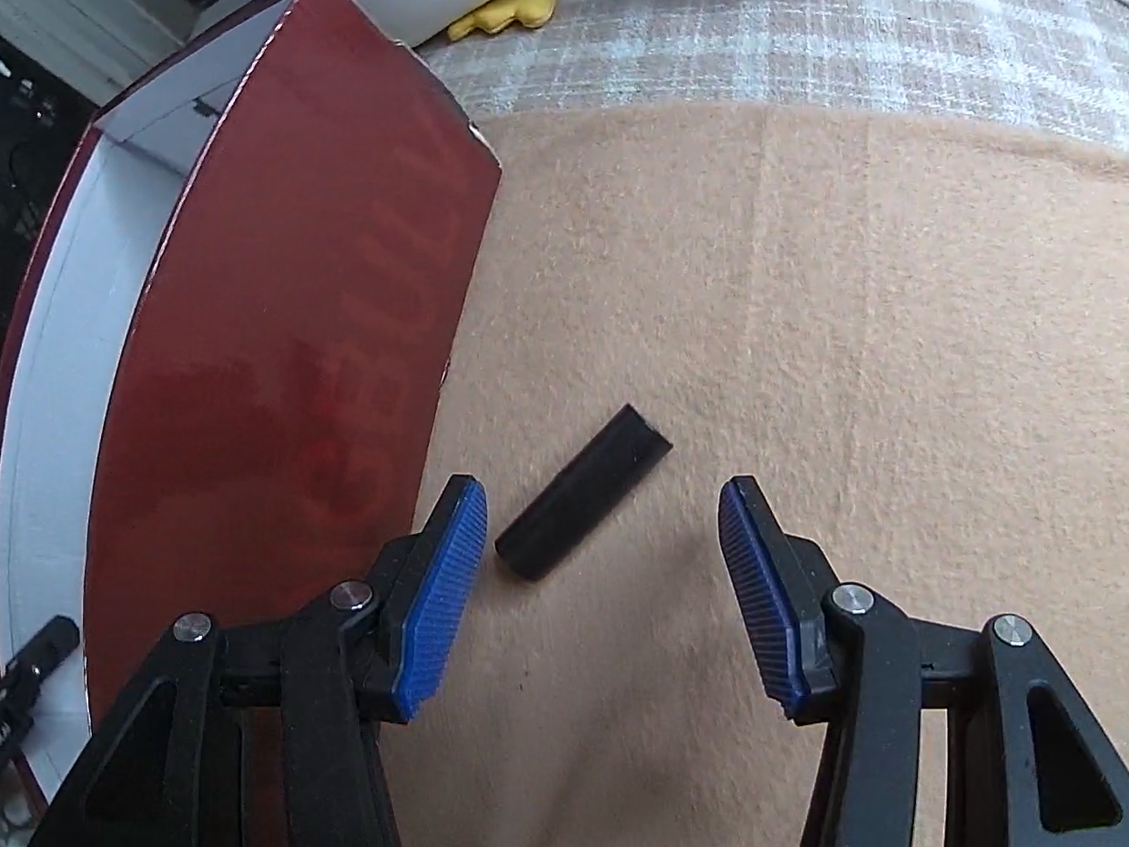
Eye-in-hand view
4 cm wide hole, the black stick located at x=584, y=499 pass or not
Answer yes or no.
Yes.

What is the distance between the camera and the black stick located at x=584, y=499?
14 cm.

